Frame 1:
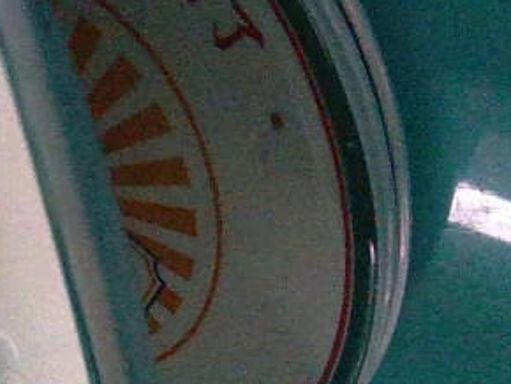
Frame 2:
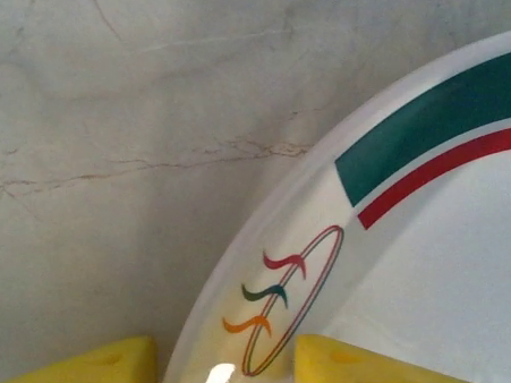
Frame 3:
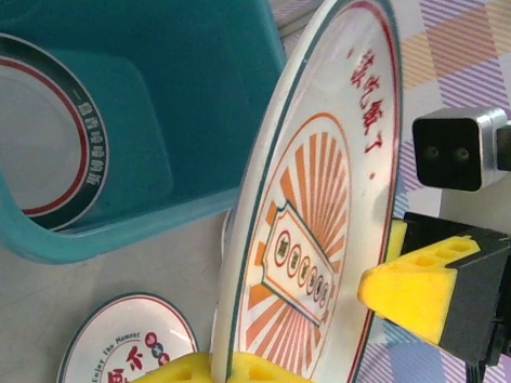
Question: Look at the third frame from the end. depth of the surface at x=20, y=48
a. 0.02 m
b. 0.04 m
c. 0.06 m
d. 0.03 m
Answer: c

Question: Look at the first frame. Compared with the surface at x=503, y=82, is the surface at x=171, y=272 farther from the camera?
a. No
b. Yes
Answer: b

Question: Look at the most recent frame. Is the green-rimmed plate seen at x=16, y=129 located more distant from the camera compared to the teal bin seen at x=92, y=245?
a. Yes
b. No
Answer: a

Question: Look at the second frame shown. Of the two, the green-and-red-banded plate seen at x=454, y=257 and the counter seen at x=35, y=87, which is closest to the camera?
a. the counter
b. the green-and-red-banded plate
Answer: a

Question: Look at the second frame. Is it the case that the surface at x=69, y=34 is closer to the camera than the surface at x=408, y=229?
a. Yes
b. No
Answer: a

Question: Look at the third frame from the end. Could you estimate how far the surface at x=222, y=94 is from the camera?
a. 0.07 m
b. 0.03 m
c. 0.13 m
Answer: c

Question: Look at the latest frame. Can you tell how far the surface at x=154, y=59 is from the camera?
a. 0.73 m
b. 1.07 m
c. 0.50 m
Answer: c

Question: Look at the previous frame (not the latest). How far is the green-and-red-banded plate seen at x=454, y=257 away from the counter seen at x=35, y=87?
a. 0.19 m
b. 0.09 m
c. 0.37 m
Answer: b

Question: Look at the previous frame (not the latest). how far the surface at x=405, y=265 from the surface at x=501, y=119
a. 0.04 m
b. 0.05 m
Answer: a

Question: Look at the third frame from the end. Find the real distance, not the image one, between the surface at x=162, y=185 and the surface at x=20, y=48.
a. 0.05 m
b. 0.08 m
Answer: b

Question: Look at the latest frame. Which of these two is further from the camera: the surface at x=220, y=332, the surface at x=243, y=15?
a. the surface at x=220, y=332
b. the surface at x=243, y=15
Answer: b

